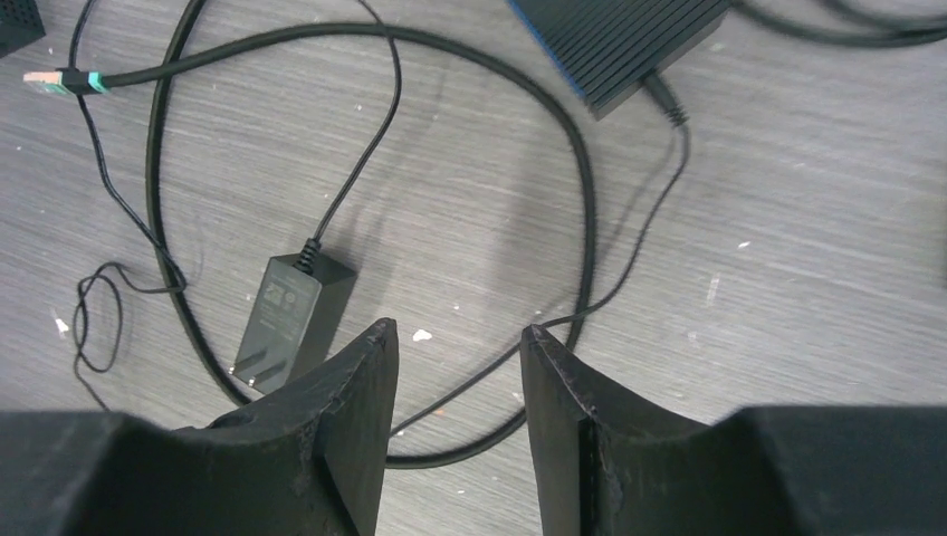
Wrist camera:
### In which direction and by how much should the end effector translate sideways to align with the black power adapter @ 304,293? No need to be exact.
3in left

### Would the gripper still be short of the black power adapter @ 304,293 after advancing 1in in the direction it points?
yes

